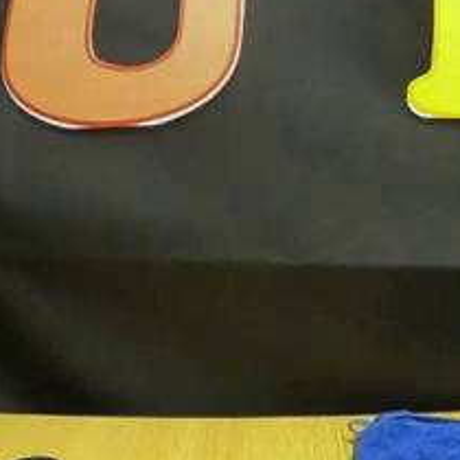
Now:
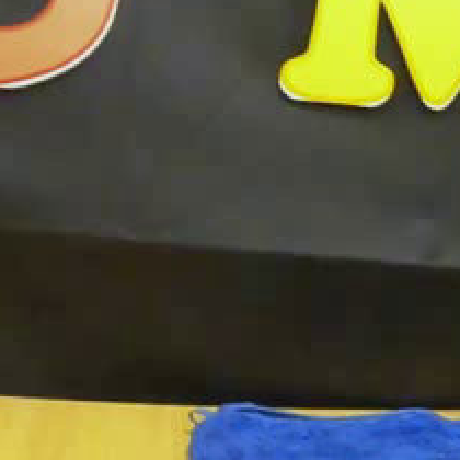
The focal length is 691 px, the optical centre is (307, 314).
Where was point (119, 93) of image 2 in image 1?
[255, 122]
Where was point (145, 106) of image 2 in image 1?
[283, 134]
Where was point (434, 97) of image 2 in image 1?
out of view
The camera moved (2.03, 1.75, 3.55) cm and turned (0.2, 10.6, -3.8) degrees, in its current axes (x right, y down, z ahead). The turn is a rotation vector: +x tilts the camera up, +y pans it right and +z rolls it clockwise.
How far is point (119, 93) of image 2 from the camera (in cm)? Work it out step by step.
Same point in image 1: (255, 122)
Lens distortion: too large to triangulate
Depth by eye ≈ 59.9 cm
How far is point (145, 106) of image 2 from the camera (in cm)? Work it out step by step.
Same point in image 1: (283, 134)
Lens distortion: too large to triangulate
Depth by eye ≈ 60.3 cm
